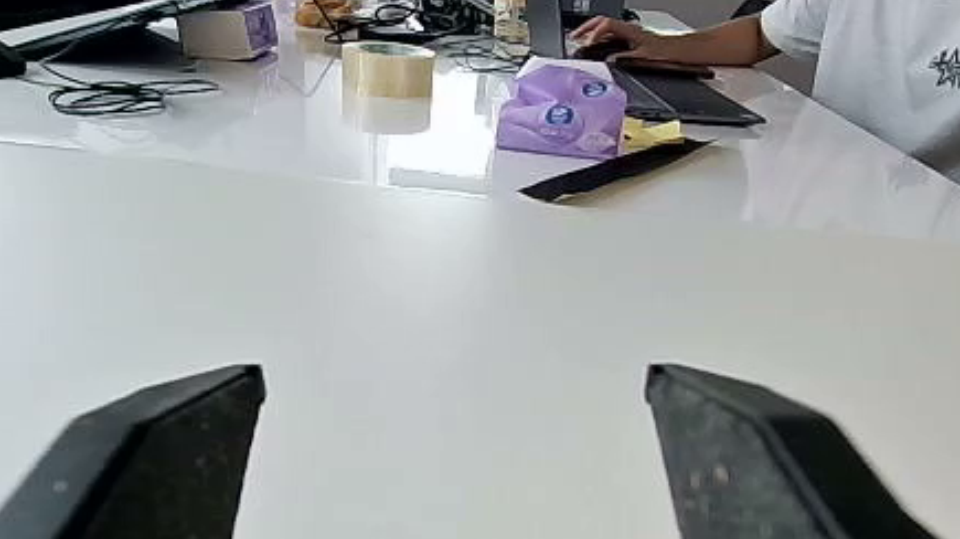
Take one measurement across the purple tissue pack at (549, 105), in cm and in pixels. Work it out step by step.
Physical size ≈ 10.4 cm
Edges: (507, 101), (623, 114)
Apparent size = sqrt((623 - 507)^2 + (114 - 101)^2) = 117 px
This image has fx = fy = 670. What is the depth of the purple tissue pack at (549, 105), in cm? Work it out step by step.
Depth = focal length * physical size / apparent size = 670 * 10.4 / 117 = 59.6 cm
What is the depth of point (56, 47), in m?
0.738
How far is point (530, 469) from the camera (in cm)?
24.9
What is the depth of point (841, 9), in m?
0.910
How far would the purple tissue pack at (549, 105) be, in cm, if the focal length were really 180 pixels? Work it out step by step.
Depth = focal length * physical size / apparent size = 180 * 10.4 / 117 = 16.0 cm
